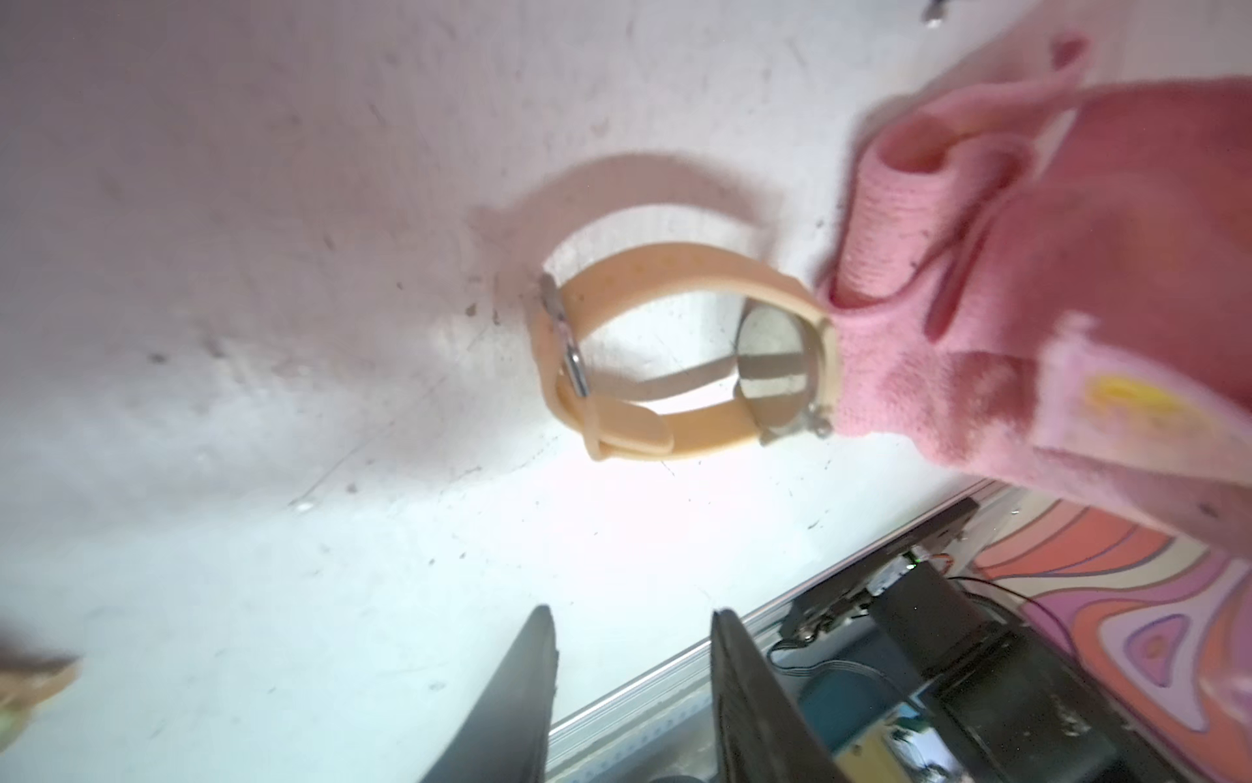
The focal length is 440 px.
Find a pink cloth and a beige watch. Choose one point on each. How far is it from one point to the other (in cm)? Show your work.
Pink cloth: at (1041, 305), depth ≈ 10.2 cm
Beige watch: at (784, 398), depth ≈ 10.6 cm
Gap in the image plane ≈ 6.2 cm
Depth gap = 10.6 - 10.2 = 0.4 cm
Distance = sqrt(gap in the image plane^2 + depth gap^2) = sqrt(6.2^2 + 0.4^2) = 6.2 cm
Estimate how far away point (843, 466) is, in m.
0.207
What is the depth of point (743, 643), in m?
0.080
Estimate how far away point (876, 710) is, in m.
0.470
